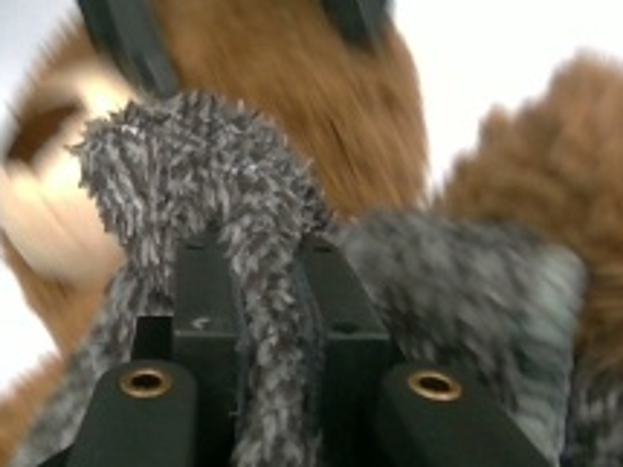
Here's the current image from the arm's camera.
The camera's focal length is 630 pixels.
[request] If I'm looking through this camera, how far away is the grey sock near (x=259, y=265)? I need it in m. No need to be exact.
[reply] about 0.10 m
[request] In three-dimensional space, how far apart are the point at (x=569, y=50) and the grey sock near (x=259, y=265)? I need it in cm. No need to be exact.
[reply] about 26 cm
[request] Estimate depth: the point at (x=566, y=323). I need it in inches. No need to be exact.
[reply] about 4 in
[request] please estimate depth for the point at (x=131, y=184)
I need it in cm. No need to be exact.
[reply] about 12 cm
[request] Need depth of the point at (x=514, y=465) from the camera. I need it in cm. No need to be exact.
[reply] about 6 cm
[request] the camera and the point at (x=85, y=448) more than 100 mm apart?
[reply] nope
